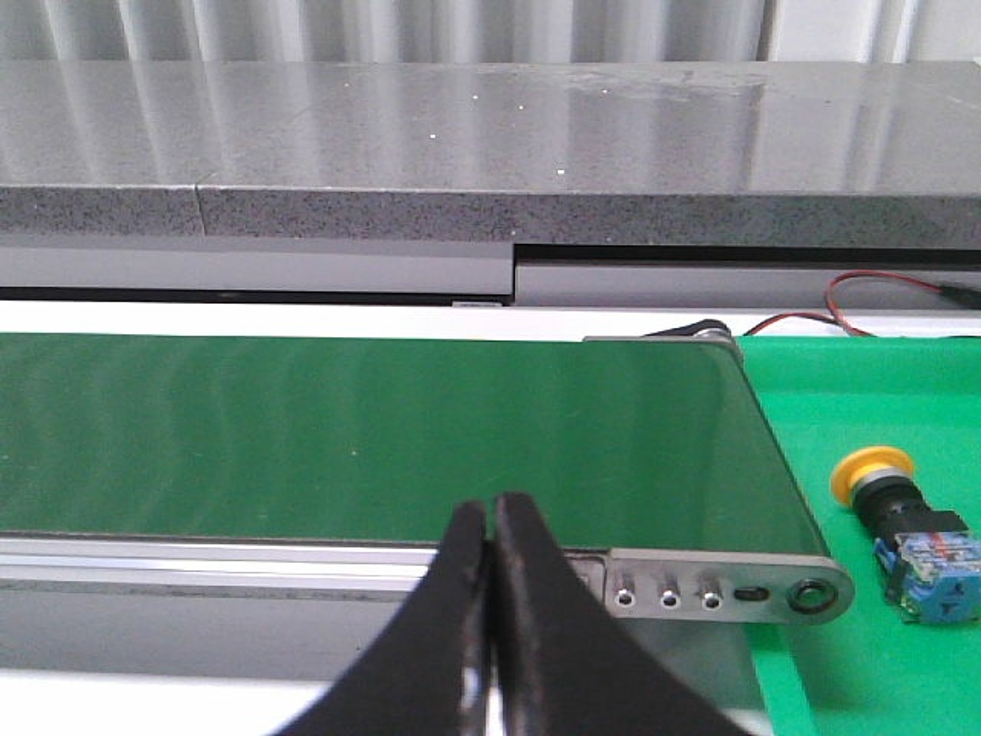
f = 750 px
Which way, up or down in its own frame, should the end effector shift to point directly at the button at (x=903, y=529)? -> Down.
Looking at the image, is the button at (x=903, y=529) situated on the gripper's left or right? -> Right.
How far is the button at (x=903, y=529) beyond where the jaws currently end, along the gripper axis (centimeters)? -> Around 18.0 cm.
